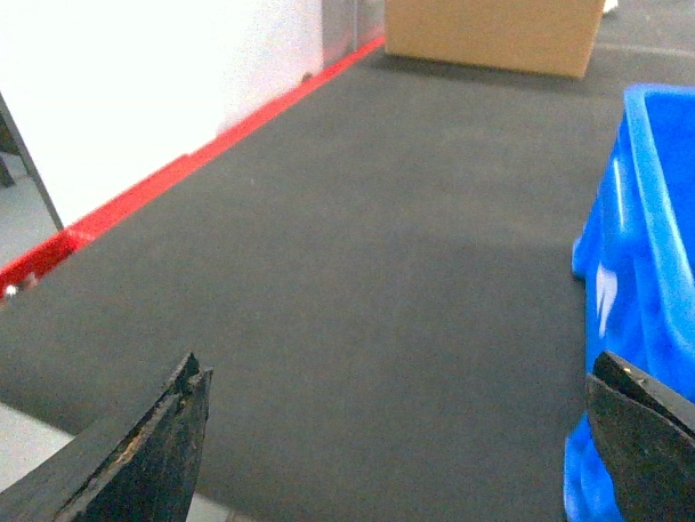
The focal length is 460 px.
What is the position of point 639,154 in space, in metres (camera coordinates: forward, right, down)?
(0.290, 0.187, -0.068)

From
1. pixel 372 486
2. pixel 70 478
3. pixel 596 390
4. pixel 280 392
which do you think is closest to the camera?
pixel 70 478

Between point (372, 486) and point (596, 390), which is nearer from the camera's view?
point (596, 390)

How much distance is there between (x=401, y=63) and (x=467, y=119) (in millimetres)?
365

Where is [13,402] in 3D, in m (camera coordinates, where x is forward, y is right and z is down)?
(0.368, -0.264, 0.112)

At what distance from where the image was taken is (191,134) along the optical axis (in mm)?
740

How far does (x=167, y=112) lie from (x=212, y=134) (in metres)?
0.103

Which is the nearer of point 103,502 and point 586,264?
point 103,502

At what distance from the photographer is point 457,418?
335 mm

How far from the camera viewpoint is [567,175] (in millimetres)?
646

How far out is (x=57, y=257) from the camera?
0.542 metres

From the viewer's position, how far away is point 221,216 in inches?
22.32

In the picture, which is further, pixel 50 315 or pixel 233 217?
pixel 233 217

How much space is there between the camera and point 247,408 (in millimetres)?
349

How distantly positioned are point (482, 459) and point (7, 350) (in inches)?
15.92

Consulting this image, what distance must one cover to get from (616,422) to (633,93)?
380 mm

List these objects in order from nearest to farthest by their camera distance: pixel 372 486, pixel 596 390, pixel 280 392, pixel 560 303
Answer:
pixel 596 390 < pixel 372 486 < pixel 280 392 < pixel 560 303

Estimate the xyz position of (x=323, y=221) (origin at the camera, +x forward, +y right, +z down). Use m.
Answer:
(0.552, -0.028, -0.048)

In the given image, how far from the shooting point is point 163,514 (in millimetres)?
81

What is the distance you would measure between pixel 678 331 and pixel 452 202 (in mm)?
423

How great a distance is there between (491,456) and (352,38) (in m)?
1.095

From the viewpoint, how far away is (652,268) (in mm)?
230

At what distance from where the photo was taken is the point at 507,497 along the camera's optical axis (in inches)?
11.36
